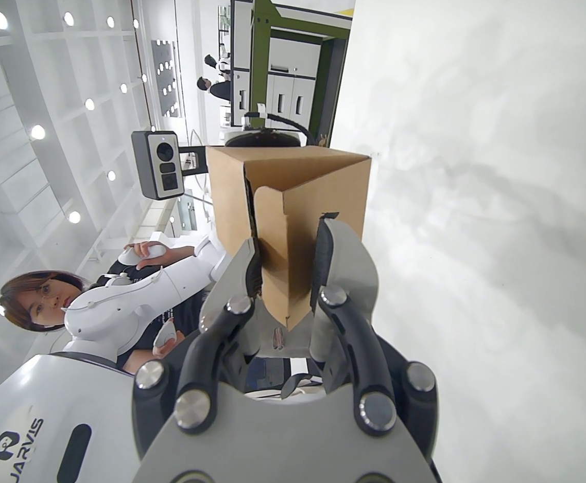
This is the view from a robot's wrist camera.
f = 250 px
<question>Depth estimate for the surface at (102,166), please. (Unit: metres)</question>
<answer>4.73 m</answer>
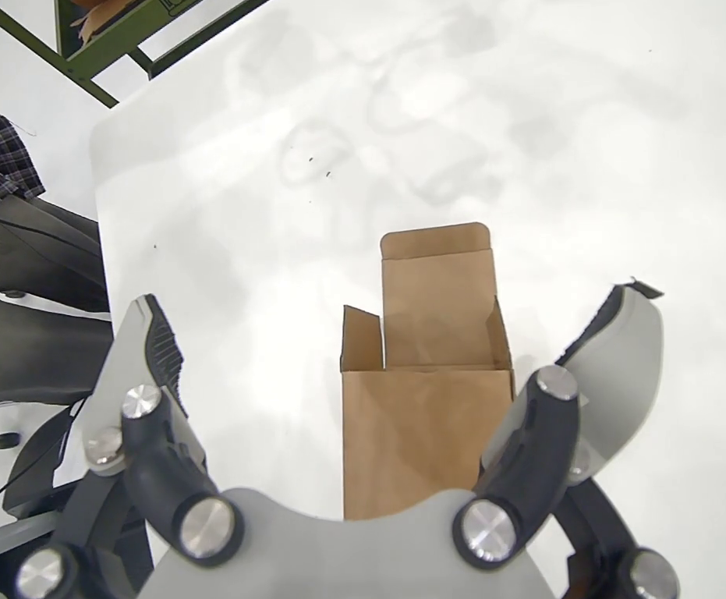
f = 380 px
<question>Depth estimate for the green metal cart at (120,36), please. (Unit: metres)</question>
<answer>0.63 m</answer>
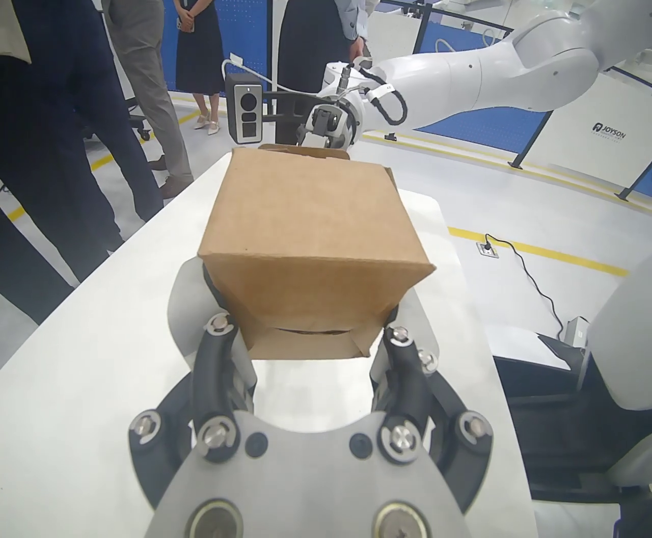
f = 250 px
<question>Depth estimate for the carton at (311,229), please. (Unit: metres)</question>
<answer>0.08 m</answer>
